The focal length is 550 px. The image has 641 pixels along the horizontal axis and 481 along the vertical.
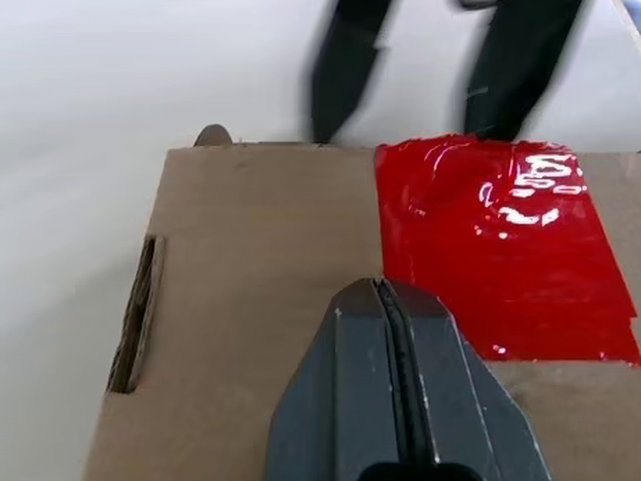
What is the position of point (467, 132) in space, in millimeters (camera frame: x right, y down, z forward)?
(41, -30, 153)

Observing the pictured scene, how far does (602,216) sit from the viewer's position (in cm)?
11.7

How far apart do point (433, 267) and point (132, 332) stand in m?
0.058

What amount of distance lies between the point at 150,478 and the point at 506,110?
123 mm

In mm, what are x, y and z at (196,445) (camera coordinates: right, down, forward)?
(-20, 33, 86)

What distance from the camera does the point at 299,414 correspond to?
6.1cm

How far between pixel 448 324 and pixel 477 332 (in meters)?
0.027

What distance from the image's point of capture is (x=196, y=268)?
110 mm

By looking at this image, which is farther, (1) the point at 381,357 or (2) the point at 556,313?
(2) the point at 556,313

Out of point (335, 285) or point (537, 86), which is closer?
point (335, 285)

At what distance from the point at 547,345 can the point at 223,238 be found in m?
0.067

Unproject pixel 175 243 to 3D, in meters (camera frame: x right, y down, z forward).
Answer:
(-0.030, 0.001, 0.116)

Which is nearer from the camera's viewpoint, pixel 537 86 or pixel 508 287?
pixel 508 287

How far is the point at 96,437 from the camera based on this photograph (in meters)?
0.087

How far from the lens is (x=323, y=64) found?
7.06 inches

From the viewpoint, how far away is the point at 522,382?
0.091 m

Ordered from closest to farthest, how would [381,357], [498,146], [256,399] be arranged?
[381,357] → [256,399] → [498,146]

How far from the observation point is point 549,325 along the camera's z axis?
99 millimetres

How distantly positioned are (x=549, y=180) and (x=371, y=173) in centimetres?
4.0

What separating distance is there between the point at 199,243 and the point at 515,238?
0.065 m

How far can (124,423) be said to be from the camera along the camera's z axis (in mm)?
88

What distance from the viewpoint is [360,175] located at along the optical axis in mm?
126

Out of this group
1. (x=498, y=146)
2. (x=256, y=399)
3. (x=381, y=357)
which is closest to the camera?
(x=381, y=357)
